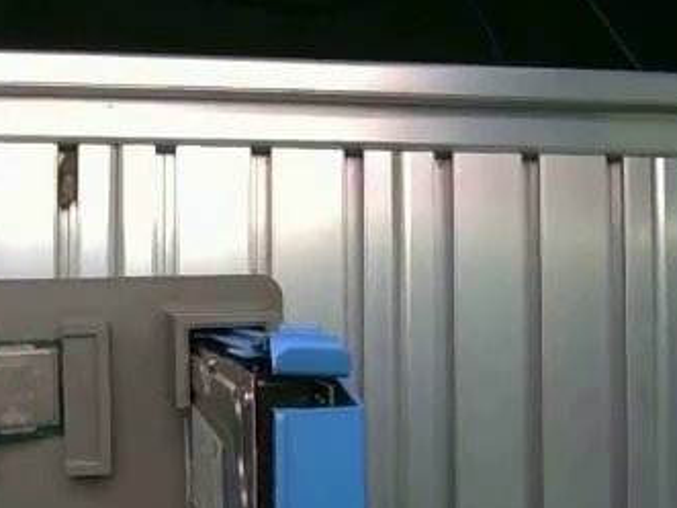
How far away does pixel column 626, row 220 sit from the point where this was shot?
(1) 382 millimeters (2) 261 millimeters
Answer: (1) 382 millimeters
How far away does pixel column 528, row 265 sit from the point where this was shot?
(1) 236 millimeters (2) 150 millimeters (3) 370 millimeters (4) 96 millimeters
Answer: (3) 370 millimeters
How far away does pixel column 25, row 457 sit from the point where this was shot?
(1) 629 millimeters (2) 435 millimeters (3) 300 millimeters (4) 208 millimeters
Answer: (3) 300 millimeters
